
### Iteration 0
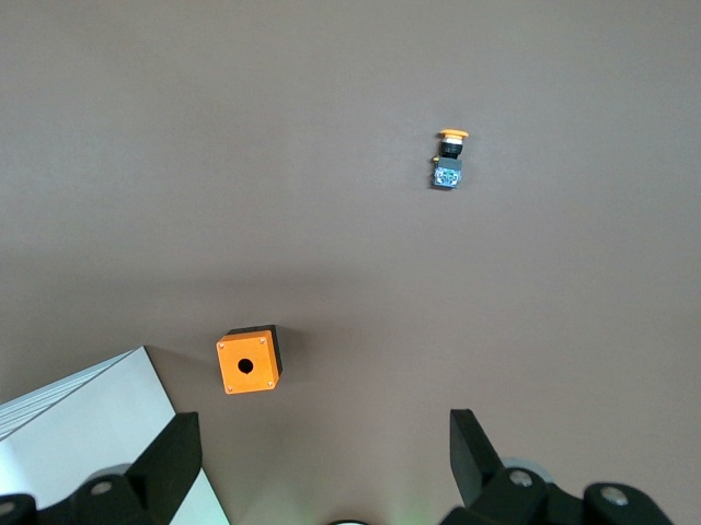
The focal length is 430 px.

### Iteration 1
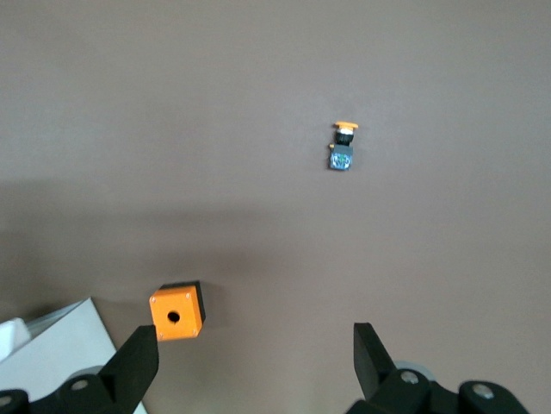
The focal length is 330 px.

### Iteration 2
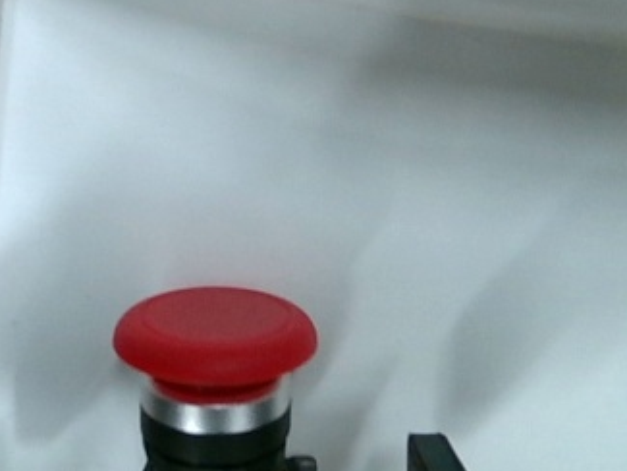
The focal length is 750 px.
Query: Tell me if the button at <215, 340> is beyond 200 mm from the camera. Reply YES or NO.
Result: NO.
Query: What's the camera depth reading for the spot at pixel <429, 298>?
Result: Approximately 171 mm.
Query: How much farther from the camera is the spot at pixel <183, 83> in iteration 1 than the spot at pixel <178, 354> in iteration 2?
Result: 426 mm.
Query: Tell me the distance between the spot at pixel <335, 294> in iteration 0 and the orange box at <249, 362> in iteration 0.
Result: Approximately 160 mm.
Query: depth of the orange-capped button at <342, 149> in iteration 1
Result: Approximately 552 mm.
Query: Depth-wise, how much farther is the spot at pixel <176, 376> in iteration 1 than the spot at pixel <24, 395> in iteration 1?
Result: Approximately 551 mm.
